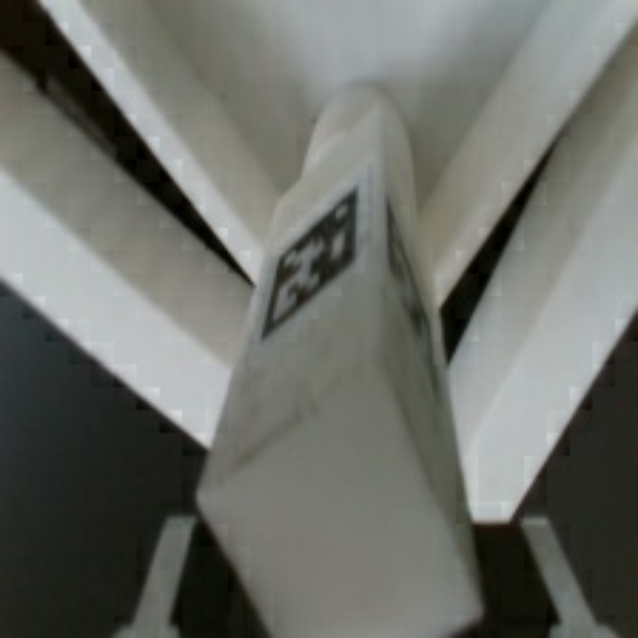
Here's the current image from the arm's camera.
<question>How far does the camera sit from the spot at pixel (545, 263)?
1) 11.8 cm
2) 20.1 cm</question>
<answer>1</answer>
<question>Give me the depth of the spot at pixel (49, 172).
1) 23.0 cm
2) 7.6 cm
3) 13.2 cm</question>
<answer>3</answer>
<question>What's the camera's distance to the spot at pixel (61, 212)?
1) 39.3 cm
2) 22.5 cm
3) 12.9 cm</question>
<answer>3</answer>
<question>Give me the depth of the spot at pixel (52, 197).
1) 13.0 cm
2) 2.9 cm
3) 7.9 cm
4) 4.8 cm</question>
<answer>1</answer>
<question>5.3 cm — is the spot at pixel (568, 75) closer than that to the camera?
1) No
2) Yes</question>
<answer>1</answer>
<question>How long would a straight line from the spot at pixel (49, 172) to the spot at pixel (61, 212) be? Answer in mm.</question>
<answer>9 mm</answer>
